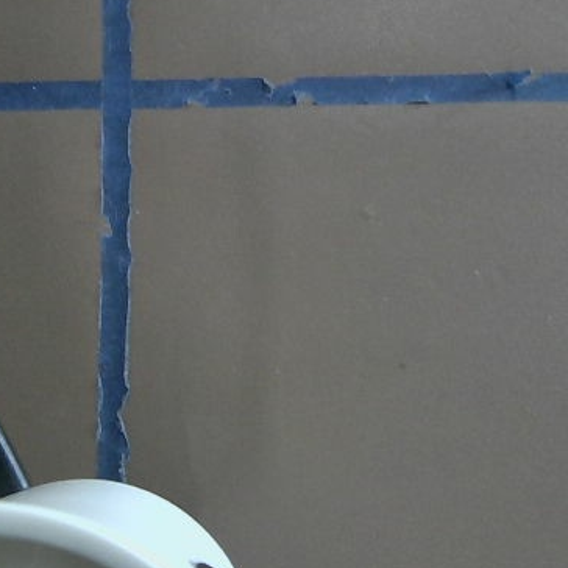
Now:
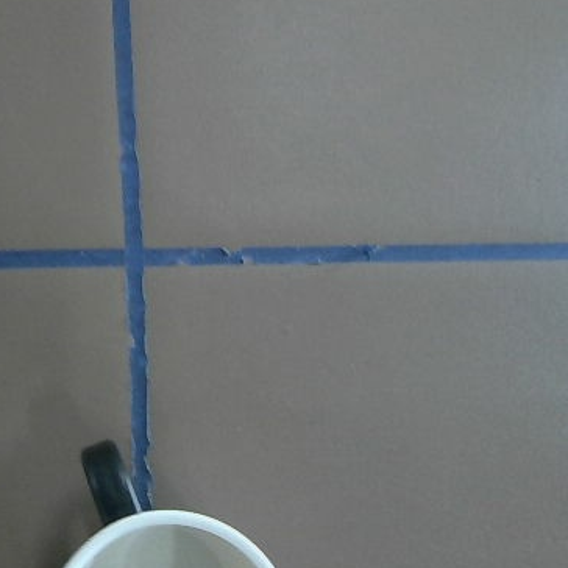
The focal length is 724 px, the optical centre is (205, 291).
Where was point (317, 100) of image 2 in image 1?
out of view
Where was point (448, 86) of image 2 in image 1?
out of view
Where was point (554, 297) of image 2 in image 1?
out of view
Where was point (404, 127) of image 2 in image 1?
out of view
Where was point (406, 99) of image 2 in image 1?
out of view
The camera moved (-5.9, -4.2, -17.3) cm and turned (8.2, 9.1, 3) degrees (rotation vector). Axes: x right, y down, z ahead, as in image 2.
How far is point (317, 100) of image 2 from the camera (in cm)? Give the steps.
Match in image 1: out of view, so can't triangulate
Depth ≈ 45.8 cm
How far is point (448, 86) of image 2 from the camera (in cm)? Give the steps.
Match in image 1: out of view, so can't triangulate
Depth ≈ 47.4 cm
